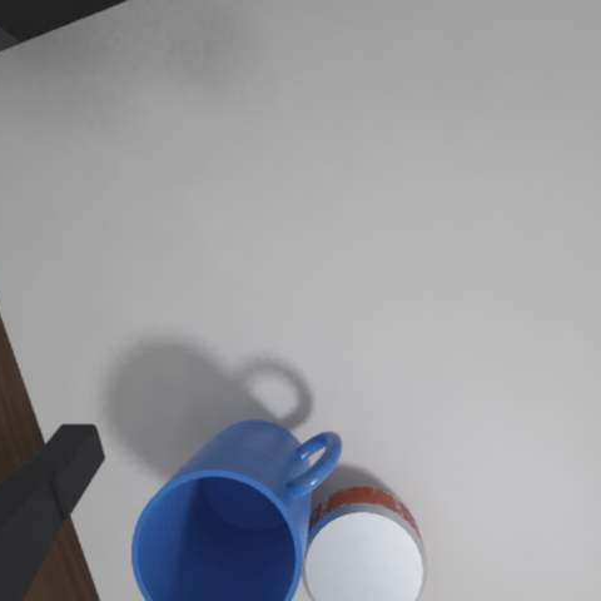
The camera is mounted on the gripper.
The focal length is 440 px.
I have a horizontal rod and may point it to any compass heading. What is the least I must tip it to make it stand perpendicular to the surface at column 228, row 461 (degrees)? 0
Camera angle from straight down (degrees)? 6
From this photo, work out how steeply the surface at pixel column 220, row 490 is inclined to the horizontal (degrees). 0
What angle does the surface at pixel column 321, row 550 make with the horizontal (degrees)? 0
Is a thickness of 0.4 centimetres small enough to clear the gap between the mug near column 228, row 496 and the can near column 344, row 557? Yes.
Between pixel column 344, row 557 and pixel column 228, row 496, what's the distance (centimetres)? 9.4
